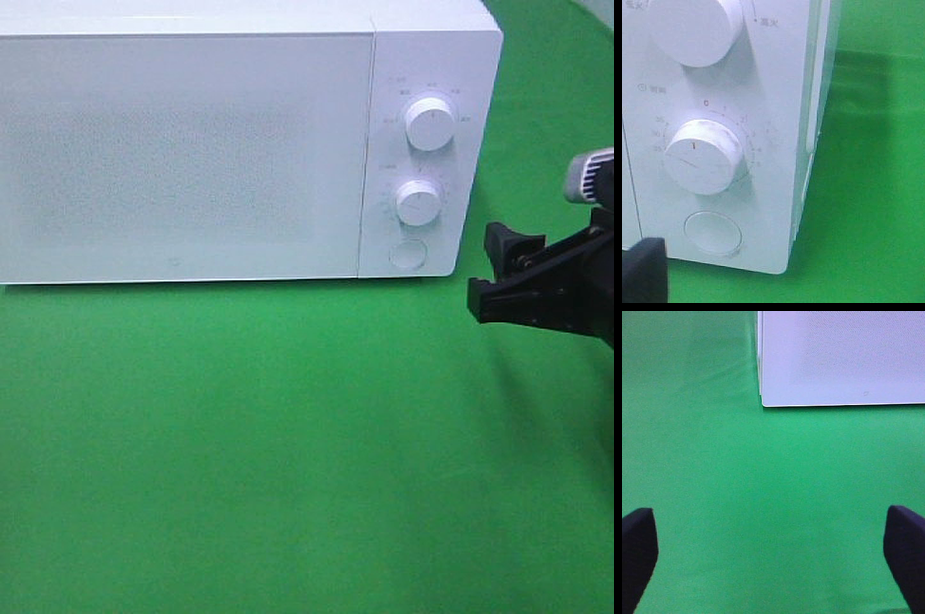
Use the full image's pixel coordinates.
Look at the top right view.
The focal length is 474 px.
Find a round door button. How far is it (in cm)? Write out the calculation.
Location: (713, 231)
Opposite edges: (684, 222), (740, 244)
Size in pixels = √((740 − 684)² + (244 − 222)²) = 60 px
Physical size ≈ 3.6 cm
Depth = focal length × physical size ÷ size in pixels = 474 × 3.6 ÷ 60 = 28.4 cm
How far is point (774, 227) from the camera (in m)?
0.28
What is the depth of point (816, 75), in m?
0.29
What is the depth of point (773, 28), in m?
0.21
